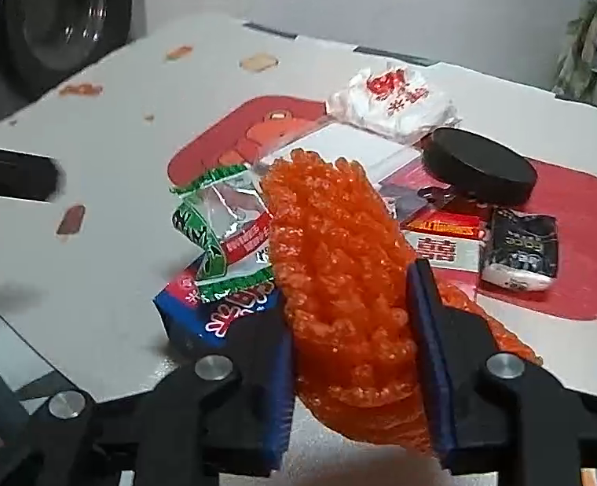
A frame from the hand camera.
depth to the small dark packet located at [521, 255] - 29 cm
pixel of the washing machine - [42, 1]
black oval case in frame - Yes
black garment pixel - Black garment not visible
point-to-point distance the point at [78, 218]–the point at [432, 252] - 27 cm
